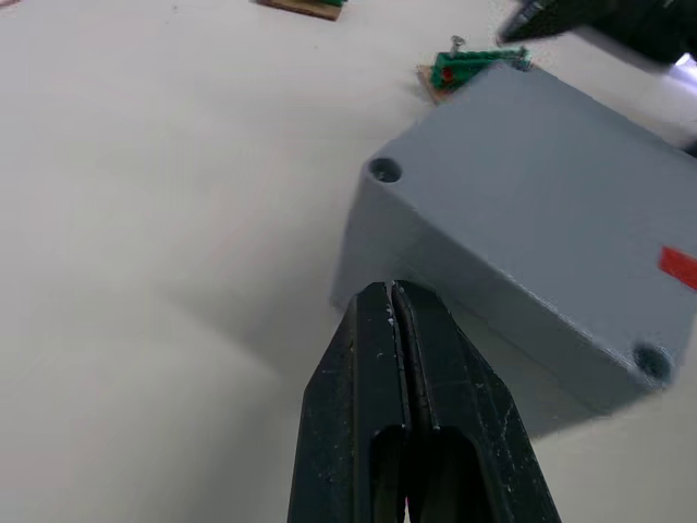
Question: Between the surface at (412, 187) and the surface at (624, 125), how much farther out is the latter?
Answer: 3.2 centimeters, approximately.

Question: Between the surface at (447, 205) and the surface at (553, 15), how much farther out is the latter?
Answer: 6.5 centimeters, approximately.

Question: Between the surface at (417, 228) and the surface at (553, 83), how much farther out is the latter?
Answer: 3.9 centimeters, approximately.

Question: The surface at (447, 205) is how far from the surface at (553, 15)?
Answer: Around 11.3 centimeters.

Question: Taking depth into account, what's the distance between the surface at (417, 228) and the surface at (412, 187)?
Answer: Just about 0.8 centimeters.

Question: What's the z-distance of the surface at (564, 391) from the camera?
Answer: Roughly 8.7 centimeters.

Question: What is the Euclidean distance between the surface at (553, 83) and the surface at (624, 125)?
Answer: Somewhere around 2.3 centimeters.

